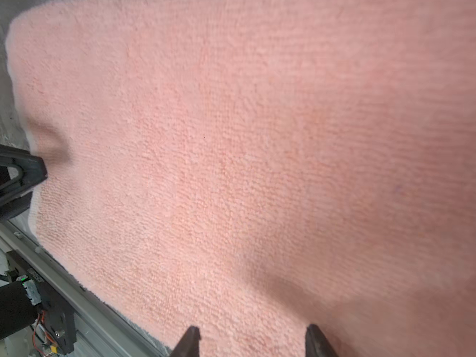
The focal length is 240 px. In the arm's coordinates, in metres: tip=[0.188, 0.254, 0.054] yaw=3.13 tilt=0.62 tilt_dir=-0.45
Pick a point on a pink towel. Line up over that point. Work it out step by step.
Pink towel: pixel (341, 160)
Where the gripper would land: (281, 302)
Offset right in the image ≈ 0.024 m
Offset up in the image ≈ 0.064 m
Image right, in the arm's axes = (cos(yaw), sin(yaw)) = (cos(3.13), sin(3.13)) = (-1.000, 0.012)
Image up, in the arm's axes = (-sin(yaw), cos(yaw)) = (-0.012, -1.000)
Move = offset right × image right + offset up × image up = 0.024 × (-1.000, 0.012) + 0.064 × (-0.012, -1.000) = (-0.025, -0.064) m
Target = tip + move = (0.188, 0.254) + (-0.025, -0.064) = (0.163, 0.190) m
Distance to move = √((-0.025)² + (-0.064)²) = 0.069 m
Lined up before moving (within 0.02 m)? 0.069 ≥ 0.02, so no
